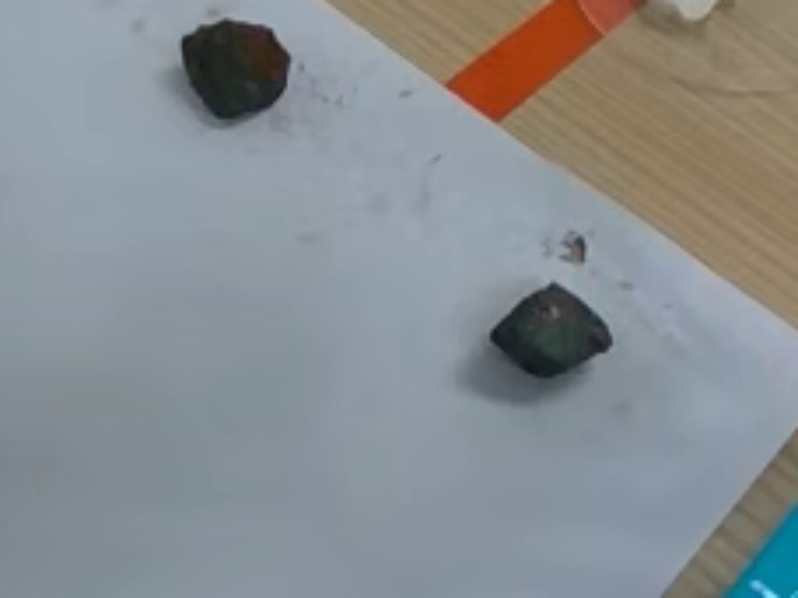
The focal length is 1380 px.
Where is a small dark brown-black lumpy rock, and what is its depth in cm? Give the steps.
Location: (554, 333)
Edge pixels: (522, 304), (584, 366)
Size in pixels = sqrt((584 - 522)**2 + (366 - 304)**2) = 88 px
Real size ~ 2.0 cm
Distance = focal length * real size / size in pixels = 1380 * 2.0 / 88 = 31.4 cm
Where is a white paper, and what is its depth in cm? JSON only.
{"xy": [180, 568], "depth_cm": 29.3}
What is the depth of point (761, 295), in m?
0.358
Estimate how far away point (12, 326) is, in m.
0.324
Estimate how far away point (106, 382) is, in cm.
31.8
